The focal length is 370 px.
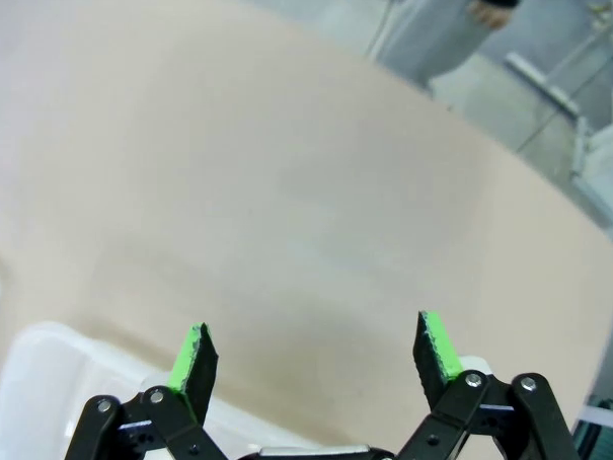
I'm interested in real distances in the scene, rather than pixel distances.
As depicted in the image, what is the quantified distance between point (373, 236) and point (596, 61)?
225.9 centimetres

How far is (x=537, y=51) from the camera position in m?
1.520

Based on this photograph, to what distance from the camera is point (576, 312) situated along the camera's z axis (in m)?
0.350

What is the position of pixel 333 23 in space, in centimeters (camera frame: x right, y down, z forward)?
(11.1, -82.9, 132.1)

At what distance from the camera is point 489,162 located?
36.9cm

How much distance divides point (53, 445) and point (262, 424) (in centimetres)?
22.5

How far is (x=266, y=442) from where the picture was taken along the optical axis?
0.957ft

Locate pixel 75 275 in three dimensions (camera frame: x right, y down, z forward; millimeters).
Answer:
(-218, 41, 299)

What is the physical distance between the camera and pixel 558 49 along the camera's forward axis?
1.531 metres

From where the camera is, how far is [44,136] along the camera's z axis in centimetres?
31.8

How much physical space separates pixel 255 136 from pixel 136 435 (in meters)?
0.296

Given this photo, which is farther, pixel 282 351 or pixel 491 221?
pixel 491 221

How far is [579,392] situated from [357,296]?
12.66 inches

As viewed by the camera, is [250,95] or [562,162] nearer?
[250,95]

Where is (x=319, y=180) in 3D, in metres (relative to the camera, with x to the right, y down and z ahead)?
(0.012, -0.046, 0.340)

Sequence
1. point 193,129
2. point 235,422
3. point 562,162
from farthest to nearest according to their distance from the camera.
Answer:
point 562,162 > point 193,129 > point 235,422

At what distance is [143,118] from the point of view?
33.3cm

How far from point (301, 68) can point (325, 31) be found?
3.706 feet

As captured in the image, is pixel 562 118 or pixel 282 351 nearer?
pixel 282 351

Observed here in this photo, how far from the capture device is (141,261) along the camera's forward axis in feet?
1.014

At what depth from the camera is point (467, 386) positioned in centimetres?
9.1

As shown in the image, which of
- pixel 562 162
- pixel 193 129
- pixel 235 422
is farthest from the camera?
pixel 562 162

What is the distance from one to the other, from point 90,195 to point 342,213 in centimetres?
24.4
